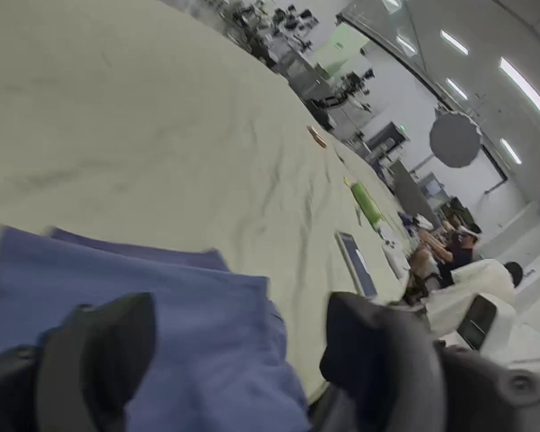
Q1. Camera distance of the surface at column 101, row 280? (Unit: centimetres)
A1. From the viewpoint of this photo, the surface at column 101, row 280 is 14.7 cm away.

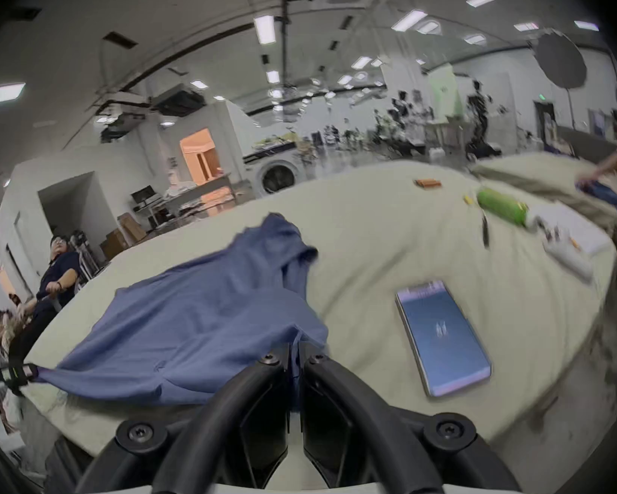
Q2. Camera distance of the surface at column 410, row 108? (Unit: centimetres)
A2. From the viewpoint of this photo, the surface at column 410, row 108 is 375.1 cm away.

